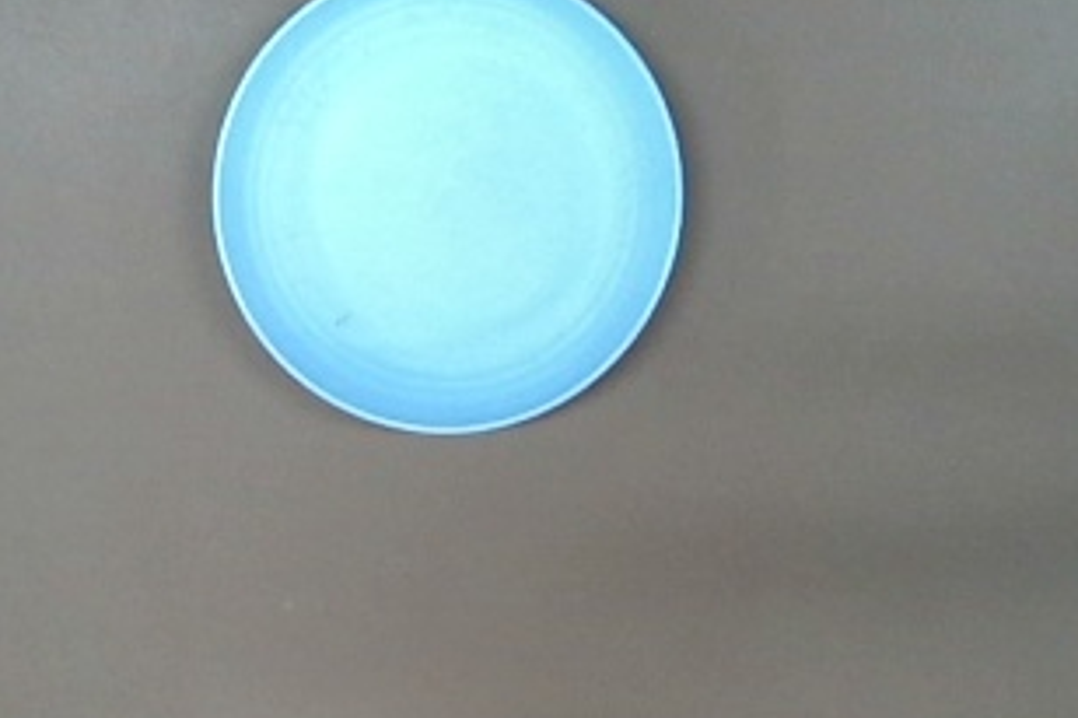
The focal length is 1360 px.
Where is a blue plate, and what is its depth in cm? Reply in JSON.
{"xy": [449, 159], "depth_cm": 58.8}
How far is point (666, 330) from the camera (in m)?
0.60
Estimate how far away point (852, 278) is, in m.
0.59
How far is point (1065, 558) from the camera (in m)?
0.61
